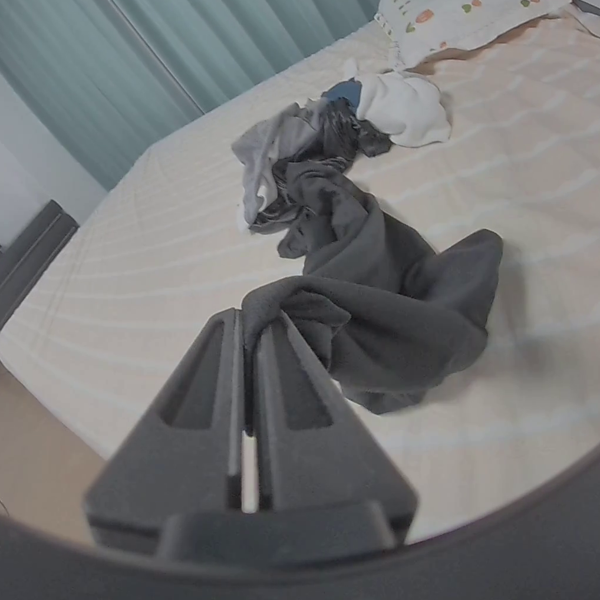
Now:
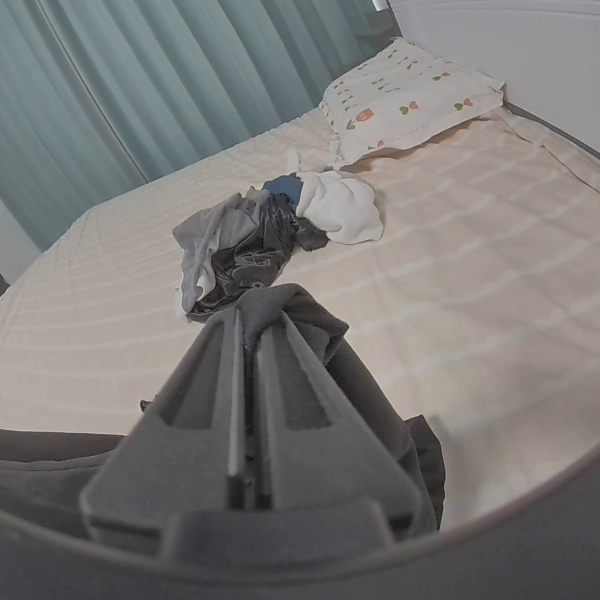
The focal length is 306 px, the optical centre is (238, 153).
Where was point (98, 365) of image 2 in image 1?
[165, 283]
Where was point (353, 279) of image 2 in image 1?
[421, 180]
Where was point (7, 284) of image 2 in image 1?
[78, 225]
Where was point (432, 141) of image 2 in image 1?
[499, 41]
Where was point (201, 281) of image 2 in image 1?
[262, 191]
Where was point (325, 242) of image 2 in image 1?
[389, 146]
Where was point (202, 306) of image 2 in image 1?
[264, 216]
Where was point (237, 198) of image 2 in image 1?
[294, 107]
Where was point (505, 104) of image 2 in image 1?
[575, 1]
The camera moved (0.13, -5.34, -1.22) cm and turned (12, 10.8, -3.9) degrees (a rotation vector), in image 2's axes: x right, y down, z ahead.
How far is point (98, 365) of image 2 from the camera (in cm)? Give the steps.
In image 1: (165, 283)
Lens distortion: too large to triangulate
Depth ≈ 52.3 cm
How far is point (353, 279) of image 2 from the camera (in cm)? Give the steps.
In image 1: (421, 180)
Lens distortion: too large to triangulate
Depth ≈ 44.5 cm
